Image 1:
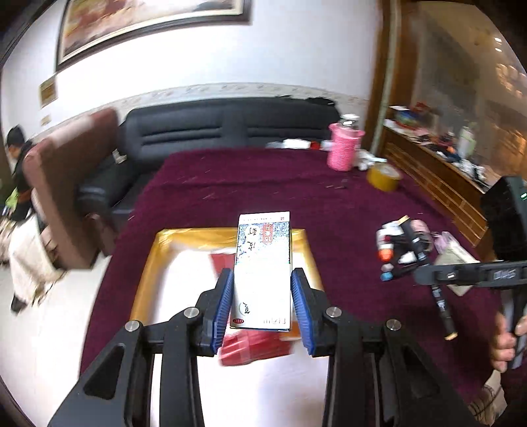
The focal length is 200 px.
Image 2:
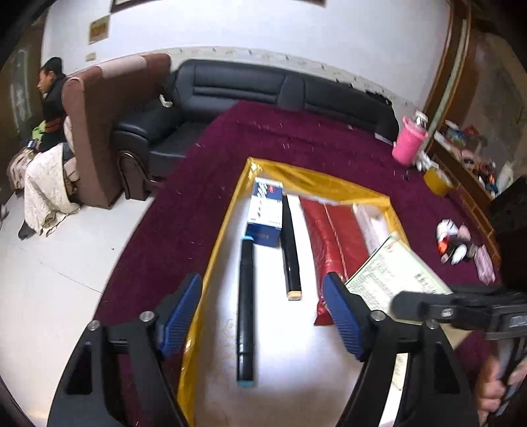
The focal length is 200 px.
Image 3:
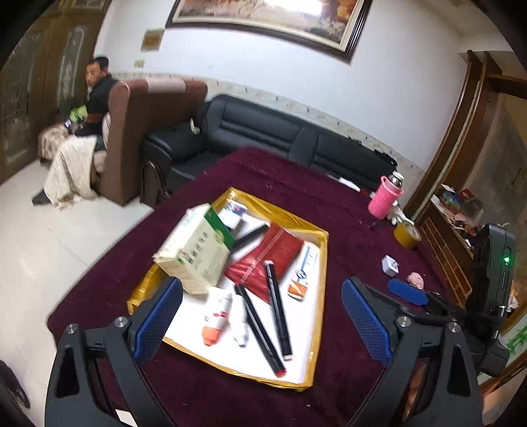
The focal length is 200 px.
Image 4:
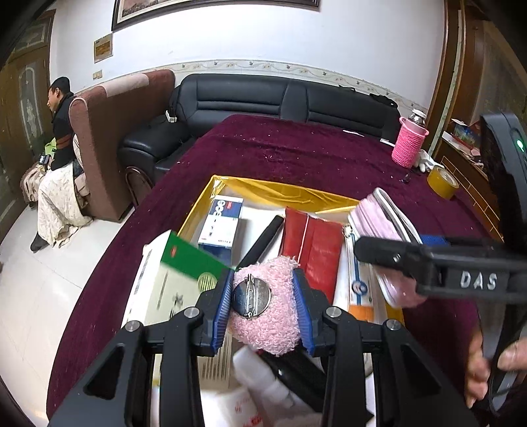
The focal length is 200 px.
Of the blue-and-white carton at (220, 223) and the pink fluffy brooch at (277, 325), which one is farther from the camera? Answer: the blue-and-white carton
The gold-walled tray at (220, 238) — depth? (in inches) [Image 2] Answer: about 6.7 in
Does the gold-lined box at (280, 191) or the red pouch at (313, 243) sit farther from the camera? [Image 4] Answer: the gold-lined box
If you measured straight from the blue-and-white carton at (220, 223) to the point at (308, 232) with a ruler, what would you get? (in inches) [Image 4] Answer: about 3.9 in
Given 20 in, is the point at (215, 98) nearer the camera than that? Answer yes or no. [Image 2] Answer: no
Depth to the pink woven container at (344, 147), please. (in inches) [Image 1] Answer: about 21.8 in
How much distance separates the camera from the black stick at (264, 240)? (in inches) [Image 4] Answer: about 8.9 in
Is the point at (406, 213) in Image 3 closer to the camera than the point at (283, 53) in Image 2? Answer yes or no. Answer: no
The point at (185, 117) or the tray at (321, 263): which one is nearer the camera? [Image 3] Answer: the tray at (321, 263)
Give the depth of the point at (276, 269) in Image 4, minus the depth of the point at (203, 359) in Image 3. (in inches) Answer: -1.7 in
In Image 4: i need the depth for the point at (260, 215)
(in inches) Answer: about 10.7 in
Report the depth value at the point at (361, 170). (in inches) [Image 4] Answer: about 16.6 in
